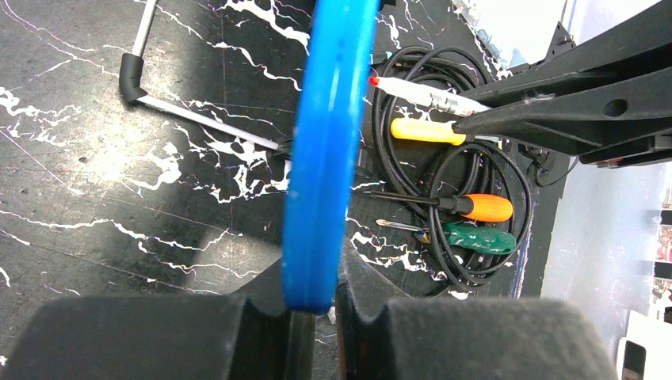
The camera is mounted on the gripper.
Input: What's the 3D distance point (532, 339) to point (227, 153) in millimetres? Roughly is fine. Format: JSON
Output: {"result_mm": 216}
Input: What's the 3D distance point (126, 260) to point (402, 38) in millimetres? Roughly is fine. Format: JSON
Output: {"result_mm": 281}
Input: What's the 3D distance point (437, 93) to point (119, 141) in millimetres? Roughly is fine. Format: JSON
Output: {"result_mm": 180}
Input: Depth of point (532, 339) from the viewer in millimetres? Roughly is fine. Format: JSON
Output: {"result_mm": 31}
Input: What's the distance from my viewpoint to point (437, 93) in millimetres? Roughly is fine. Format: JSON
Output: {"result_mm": 183}
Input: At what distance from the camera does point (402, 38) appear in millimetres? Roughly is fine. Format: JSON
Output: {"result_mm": 311}
